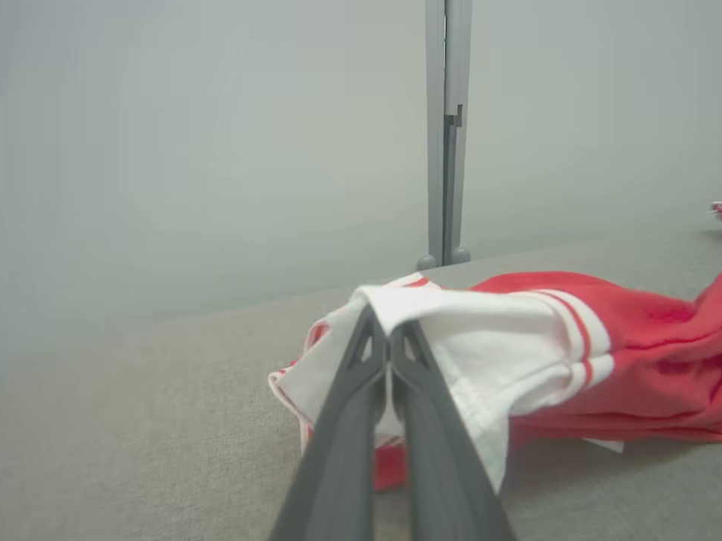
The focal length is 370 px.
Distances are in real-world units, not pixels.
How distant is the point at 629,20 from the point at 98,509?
89.9 cm

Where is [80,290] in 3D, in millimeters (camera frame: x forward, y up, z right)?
(621, -33, -451)

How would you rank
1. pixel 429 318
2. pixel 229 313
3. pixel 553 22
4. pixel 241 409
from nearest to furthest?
1. pixel 429 318
2. pixel 241 409
3. pixel 229 313
4. pixel 553 22

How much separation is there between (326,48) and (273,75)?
83 mm

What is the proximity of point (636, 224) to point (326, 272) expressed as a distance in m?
0.69

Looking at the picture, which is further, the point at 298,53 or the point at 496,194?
the point at 496,194

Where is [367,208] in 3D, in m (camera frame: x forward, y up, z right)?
(0.652, 0.108, 0.011)

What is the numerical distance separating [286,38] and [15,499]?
555 mm

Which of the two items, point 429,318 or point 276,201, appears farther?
point 276,201

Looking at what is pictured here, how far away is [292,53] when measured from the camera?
0.53m

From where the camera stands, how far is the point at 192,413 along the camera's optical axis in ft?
0.83

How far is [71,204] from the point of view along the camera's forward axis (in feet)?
1.85

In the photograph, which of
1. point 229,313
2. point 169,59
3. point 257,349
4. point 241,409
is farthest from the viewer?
point 169,59

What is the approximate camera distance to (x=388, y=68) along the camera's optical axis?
0.56m

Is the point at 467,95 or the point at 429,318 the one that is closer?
the point at 429,318

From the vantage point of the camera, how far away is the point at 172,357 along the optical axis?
31.9cm

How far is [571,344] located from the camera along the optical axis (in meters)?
0.11

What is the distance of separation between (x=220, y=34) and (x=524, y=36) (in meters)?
0.45

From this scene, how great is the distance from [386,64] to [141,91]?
34.0 centimetres

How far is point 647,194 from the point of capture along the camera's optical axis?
749 mm

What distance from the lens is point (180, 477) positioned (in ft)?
0.68

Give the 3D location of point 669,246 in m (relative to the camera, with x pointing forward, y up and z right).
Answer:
(0.390, 0.029, 0.352)

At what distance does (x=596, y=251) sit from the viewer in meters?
0.40
